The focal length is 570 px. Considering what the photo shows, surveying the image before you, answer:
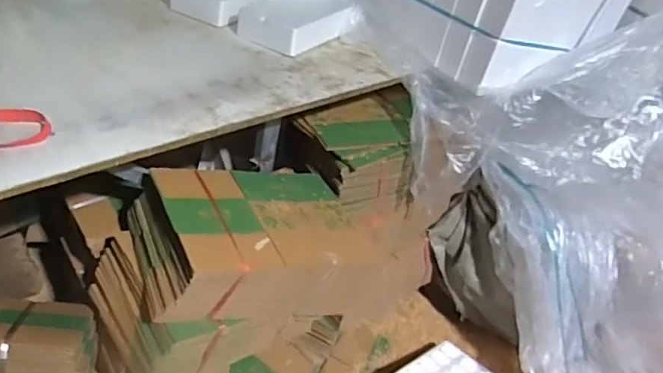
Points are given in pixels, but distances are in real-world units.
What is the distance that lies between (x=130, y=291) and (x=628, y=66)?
4.051ft

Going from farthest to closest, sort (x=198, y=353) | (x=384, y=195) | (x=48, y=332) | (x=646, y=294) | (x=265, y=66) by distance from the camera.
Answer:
(x=646, y=294) > (x=384, y=195) > (x=265, y=66) > (x=198, y=353) > (x=48, y=332)

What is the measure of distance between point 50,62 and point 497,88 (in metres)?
1.050

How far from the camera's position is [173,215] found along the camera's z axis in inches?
41.33

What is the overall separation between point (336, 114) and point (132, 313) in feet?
2.358

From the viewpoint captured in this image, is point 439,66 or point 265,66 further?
point 439,66

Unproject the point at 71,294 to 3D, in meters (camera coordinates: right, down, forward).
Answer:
(-0.776, 0.325, 1.581)

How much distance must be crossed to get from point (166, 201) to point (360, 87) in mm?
549

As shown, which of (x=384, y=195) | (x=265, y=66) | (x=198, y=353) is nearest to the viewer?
(x=198, y=353)

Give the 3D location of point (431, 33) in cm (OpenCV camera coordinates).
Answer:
(26.3, -42.6, 164.2)

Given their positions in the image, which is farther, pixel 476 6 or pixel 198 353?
pixel 476 6

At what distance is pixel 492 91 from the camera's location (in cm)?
144.2

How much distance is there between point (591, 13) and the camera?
1.499 metres

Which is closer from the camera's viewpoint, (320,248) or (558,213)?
(320,248)

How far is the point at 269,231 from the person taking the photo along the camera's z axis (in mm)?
1164

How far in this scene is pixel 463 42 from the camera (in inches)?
56.57

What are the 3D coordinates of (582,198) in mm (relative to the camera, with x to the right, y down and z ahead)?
(594, 26, 1536)

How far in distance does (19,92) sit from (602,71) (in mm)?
1294

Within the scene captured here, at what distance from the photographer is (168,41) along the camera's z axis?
1.368 metres

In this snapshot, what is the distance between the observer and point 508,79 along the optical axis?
1.442 meters

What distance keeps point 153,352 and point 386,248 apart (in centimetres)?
73.8

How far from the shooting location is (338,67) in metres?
1.435

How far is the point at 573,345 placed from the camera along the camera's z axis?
63.17 inches
